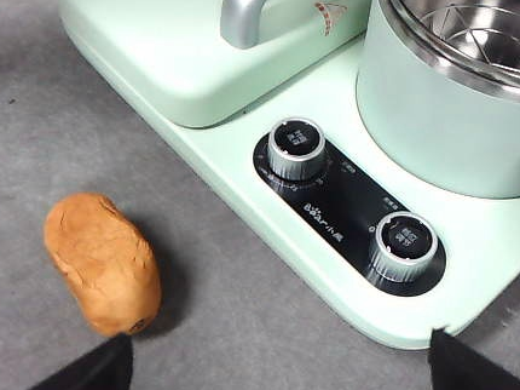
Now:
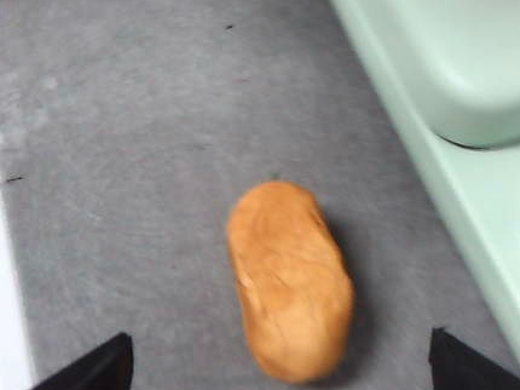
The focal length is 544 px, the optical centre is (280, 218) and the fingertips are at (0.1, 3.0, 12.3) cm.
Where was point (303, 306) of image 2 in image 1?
[114, 268]
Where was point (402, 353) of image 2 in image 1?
[211, 289]
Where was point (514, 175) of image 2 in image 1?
[241, 137]
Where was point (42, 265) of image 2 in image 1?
out of view
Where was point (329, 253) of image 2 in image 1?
[125, 229]
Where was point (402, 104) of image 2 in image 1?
[158, 118]
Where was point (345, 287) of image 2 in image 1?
[143, 247]
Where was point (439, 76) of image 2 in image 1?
[165, 87]
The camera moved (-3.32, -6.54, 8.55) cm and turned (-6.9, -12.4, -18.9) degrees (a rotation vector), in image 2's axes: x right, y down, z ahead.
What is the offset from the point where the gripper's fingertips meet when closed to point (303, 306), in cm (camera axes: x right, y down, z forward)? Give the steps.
In image 1: (114, 268)
Lens distortion: small
Without the rotation = (114, 268) rotated by (6.9, 12.4, 18.9) degrees = (238, 167)
Shift in y = 167 - 306 = -139 px
Pixels from centre = 167 - 218 = -51 px
Depth = (focal length * move down - pixels from centre * move ahead) / shift = (544 * (-6.54) - (-51) * 8.55) / (-139) = (-3557.76 - (-436.05)) / (-139) = -3121.71 / (-139) = 22.5 cm
Right of the camera = (x - centre x) * depth / focal length = (303 - 280) * 22.5 / 544 = 1.0 cm
Down from the camera = (y - centre y) * depth / focal length = (306 - 218) * 22.5 / 544 = 3.6 cm
From the fingertips = (right, down, depth) - fingertips = (1.0, 3.6, 22.5) - (0.1, 3.0, 12.3) = (0.9, 0.6, 10.2) cm
Between the fingers? no
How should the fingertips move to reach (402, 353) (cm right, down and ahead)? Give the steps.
In image 1: (211, 289)
Lens distortion: small
Without the rotation = (211, 289) rotated by (6.9, 12.4, 18.9) degrees = (319, 217)
Shift in y = 217 - 353 = -136 px
Pixels from centre = 217 - 218 = -1 px
Depth = (focal length * move down - pixels from centre * move ahead) / shift = (544 * (-6.54) - (-1) * 8.55) / (-136) = (-3557.76 - (-8.55)) / (-136) = -3549.21 / (-136) = 26.1 cm
Right of the camera = (x - centre x) * depth / focal length = (402 - 280) * 26.1 / 544 = 5.9 cm
Down from the camera = (y - centre y) * depth / focal length = (353 - 218) * 26.1 / 544 = 6.5 cm
From the fingertips = (right, down, depth) - fingertips = (5.9, 6.5, 26.1) - (0.1, 3.0, 12.3) = (5.8, 3.5, 13.8) cm
Between the fingers? no
